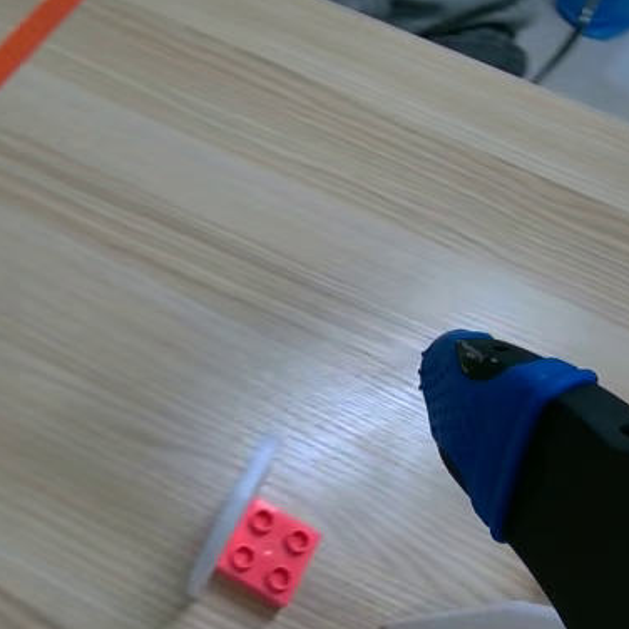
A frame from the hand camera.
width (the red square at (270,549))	3.1 cm
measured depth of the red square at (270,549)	26.1 cm
